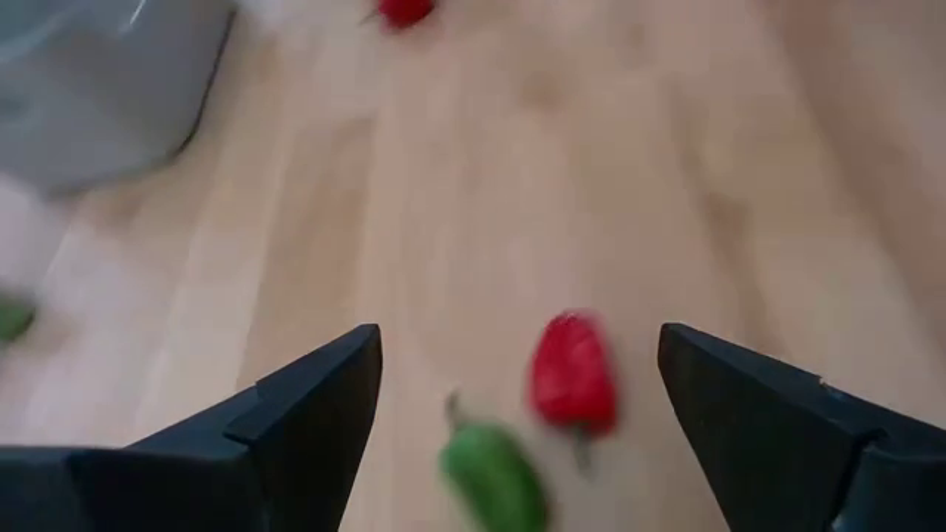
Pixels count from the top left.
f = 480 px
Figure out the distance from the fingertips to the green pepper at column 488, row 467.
1.8in
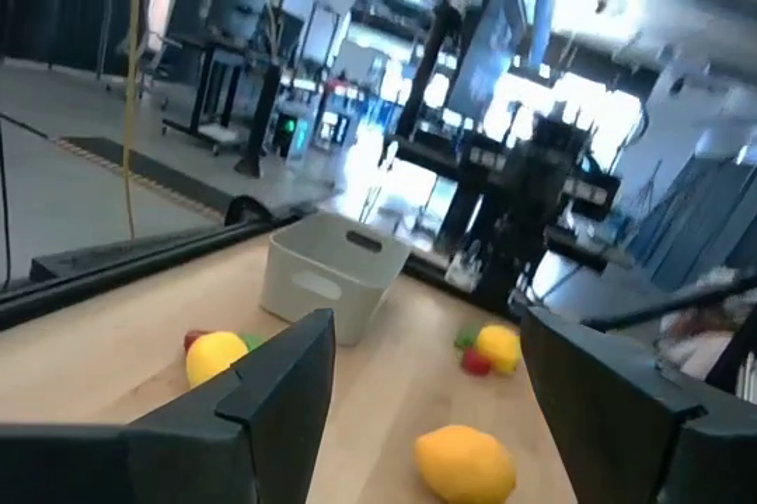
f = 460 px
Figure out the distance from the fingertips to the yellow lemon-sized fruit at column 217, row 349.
11.0in
